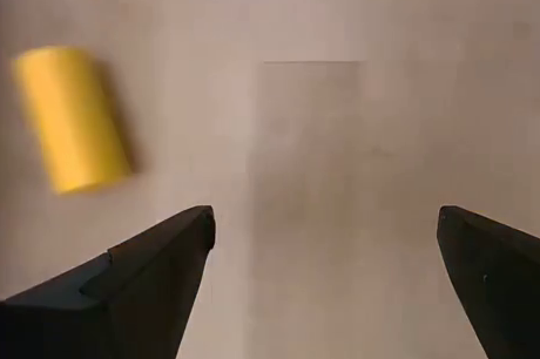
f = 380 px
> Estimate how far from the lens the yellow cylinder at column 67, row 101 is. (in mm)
159
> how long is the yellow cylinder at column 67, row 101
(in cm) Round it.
6
